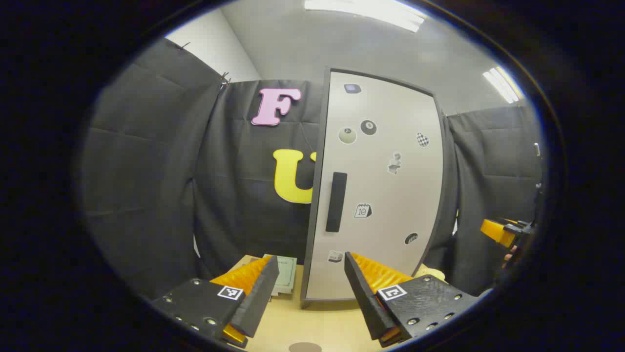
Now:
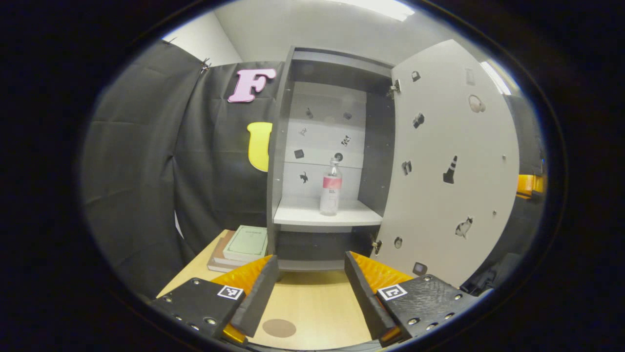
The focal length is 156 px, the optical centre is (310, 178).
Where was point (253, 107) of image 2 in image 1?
[278, 132]
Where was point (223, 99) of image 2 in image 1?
[246, 120]
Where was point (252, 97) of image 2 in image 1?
[277, 120]
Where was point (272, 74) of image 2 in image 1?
[297, 95]
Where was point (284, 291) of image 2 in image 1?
[310, 317]
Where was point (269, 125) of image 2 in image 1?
[298, 153]
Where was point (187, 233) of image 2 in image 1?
[206, 256]
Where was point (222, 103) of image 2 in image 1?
[246, 125]
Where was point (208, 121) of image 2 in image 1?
[231, 144]
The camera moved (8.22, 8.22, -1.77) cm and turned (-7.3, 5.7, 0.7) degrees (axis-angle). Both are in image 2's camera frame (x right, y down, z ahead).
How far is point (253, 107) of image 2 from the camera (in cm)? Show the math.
Match in image 1: (278, 132)
Lens distortion: too large to triangulate
Depth ≈ 84.8 cm
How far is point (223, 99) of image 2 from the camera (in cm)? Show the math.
Match in image 1: (246, 120)
Lens distortion: too large to triangulate
Depth ≈ 79.9 cm
